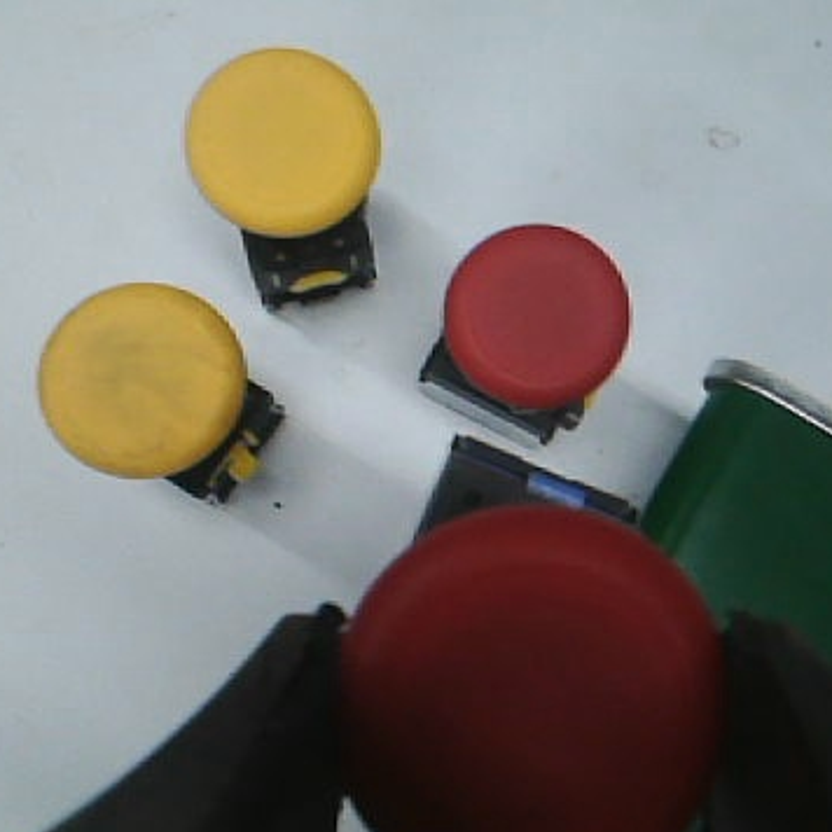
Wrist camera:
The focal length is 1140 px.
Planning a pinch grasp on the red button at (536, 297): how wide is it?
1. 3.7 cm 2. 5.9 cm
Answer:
1
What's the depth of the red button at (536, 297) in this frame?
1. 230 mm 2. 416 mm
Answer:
1
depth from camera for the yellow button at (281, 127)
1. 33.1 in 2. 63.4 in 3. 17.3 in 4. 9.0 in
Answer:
4
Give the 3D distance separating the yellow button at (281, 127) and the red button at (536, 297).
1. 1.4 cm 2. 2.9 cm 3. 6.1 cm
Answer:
3
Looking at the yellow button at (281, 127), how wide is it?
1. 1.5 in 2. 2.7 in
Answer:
1
